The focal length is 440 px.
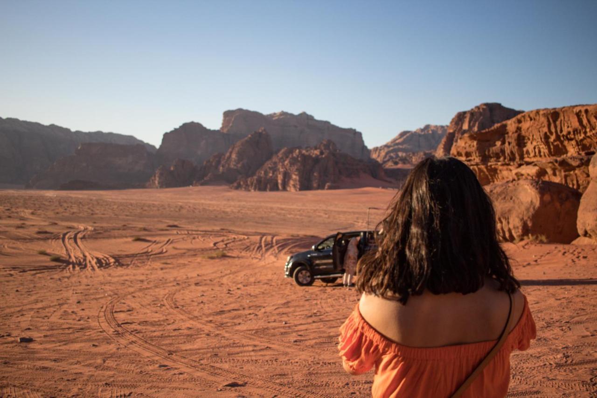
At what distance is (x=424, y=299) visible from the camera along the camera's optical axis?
1.67m

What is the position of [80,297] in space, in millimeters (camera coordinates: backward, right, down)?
(-9773, -4824, 2192)

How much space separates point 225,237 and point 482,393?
22.1 m

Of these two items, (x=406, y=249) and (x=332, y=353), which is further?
(x=332, y=353)

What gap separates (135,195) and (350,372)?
238 ft

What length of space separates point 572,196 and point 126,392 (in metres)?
13.4

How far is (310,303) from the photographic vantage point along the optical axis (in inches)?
360

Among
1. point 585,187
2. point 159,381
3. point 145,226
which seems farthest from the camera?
point 145,226

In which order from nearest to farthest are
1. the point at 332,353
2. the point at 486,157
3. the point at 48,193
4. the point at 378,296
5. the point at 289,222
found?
the point at 378,296 < the point at 332,353 < the point at 486,157 < the point at 289,222 < the point at 48,193

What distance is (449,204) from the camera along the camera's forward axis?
1742mm

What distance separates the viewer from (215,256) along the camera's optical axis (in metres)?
17.4

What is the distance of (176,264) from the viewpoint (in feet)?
51.5

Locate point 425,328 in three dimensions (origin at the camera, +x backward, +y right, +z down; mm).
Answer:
(-1681, 485, 494)

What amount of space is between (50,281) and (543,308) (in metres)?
11.8

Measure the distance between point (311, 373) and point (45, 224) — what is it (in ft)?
83.9

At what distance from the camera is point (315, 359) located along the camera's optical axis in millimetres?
5574

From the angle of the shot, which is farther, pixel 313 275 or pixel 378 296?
pixel 313 275

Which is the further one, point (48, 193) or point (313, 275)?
point (48, 193)

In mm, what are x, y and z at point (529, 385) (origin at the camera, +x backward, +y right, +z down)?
(-4574, 2393, 1936)

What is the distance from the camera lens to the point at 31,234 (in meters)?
20.9

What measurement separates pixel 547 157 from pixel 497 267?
58.7 ft

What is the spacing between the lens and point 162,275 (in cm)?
1326

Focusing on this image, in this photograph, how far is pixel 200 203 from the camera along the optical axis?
2057 inches
